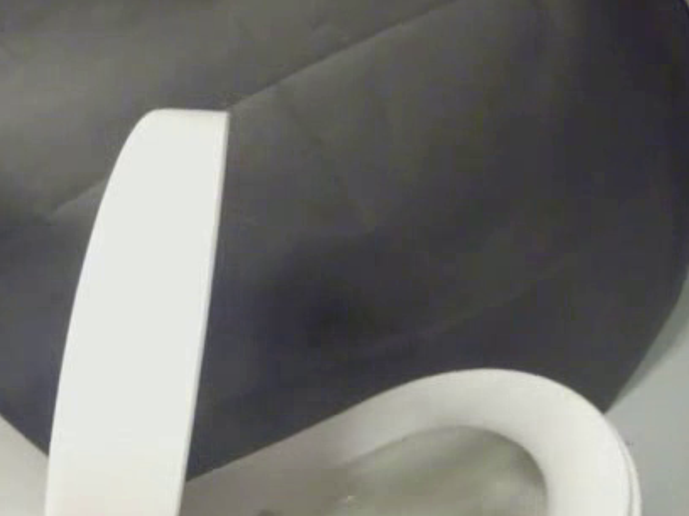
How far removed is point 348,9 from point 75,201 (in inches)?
15.91

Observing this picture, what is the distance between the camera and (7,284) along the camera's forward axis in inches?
23.97

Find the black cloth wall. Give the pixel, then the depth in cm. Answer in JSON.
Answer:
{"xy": [402, 51], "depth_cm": 57.2}

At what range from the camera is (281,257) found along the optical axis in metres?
0.638

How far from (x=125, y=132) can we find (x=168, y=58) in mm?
109

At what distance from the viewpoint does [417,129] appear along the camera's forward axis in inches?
23.69

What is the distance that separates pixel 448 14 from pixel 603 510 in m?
0.546

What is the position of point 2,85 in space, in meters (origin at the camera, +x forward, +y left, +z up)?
(0.532, 0.371, 0.253)

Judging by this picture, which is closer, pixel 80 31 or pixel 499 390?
pixel 499 390

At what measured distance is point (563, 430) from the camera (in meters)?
0.362

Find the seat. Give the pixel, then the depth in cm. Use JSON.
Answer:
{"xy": [580, 471], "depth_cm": 32.3}

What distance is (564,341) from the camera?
2.342 feet

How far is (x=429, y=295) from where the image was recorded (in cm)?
67.3

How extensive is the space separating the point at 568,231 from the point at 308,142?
0.342m

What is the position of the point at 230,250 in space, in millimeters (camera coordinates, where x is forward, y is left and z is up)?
(629, 130, 11)

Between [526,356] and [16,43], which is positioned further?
[526,356]

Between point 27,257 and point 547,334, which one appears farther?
point 547,334

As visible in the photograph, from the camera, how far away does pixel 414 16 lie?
561 mm

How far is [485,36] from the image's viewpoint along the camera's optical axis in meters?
0.574

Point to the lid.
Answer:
[139, 339]
